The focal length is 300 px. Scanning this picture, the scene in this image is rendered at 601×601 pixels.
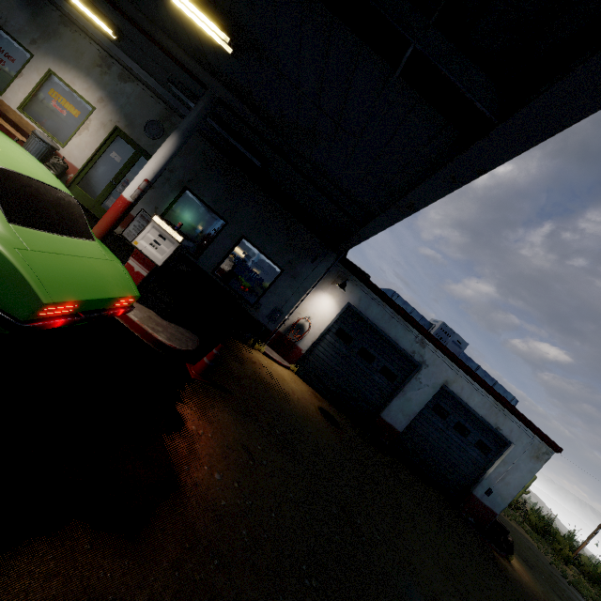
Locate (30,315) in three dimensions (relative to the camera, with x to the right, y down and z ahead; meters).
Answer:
(-2.30, 0.12, 2.56)

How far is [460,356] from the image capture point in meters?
12.1

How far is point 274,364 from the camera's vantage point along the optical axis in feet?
31.8

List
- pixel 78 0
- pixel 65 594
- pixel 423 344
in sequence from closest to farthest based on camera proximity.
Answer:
pixel 65 594, pixel 78 0, pixel 423 344

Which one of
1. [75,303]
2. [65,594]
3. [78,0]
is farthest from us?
[78,0]

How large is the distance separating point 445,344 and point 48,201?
12.3 m

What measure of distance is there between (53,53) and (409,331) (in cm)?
1426

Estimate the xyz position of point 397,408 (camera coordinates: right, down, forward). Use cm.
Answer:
(353, 391, 1092)

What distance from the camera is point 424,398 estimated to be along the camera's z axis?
35.9 ft

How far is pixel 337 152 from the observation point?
14.7 ft

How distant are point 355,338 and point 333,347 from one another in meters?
0.85

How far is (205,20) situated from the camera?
361 cm

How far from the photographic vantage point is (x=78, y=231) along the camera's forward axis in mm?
3688

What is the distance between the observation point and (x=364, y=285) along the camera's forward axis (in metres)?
10.6

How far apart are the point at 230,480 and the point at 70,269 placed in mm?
3051

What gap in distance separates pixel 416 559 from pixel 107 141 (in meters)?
13.3

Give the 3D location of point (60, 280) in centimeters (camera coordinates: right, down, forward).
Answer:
(-231, -19, 290)

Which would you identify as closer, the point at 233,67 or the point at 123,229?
the point at 233,67

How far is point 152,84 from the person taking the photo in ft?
29.3

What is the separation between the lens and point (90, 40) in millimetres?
9000

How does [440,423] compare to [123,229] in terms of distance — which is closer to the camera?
[123,229]

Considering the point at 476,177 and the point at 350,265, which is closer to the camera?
the point at 476,177

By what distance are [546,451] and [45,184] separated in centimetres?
1594
